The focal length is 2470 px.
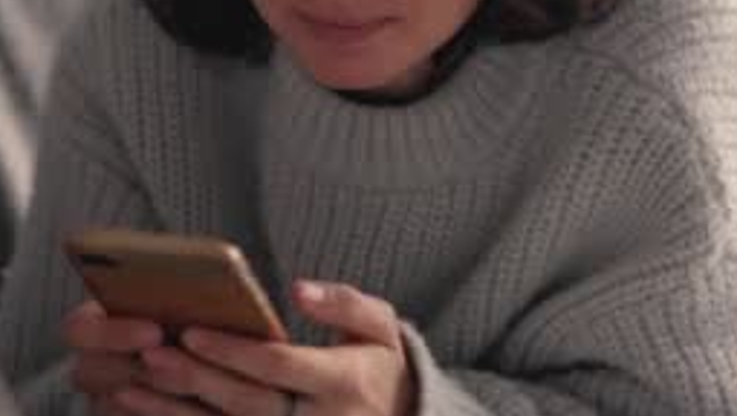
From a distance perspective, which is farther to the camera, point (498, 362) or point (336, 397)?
point (498, 362)

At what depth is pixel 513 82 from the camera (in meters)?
1.38

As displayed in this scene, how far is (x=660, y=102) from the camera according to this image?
1.34m

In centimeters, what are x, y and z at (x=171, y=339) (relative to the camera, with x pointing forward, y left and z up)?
(117, 9, -6)

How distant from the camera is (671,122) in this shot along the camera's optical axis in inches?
52.5

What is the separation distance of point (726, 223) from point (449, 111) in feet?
0.55

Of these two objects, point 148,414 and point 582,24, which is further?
point 582,24

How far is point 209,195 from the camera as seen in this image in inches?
57.6

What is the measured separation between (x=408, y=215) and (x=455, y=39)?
103 millimetres

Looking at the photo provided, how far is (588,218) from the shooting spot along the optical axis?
1345mm

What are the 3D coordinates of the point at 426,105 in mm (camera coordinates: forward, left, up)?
(1373, -32, 57)

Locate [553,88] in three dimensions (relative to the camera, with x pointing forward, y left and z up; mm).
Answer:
(1378, -104, 67)

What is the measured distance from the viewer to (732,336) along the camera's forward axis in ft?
4.30

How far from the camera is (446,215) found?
4.55 feet

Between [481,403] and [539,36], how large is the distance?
0.21 metres

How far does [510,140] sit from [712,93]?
12cm

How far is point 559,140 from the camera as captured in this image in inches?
54.0

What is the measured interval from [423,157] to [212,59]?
17 cm

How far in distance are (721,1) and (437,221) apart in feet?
0.68

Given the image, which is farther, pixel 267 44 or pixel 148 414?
pixel 267 44

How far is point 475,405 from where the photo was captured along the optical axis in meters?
1.25
